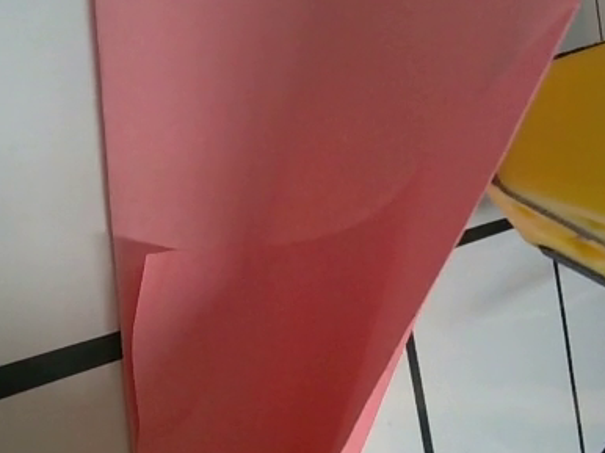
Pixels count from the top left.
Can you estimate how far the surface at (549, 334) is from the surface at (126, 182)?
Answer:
16.4 centimeters
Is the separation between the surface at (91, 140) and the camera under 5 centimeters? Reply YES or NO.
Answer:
NO
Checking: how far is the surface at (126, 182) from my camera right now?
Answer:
9.3 centimeters
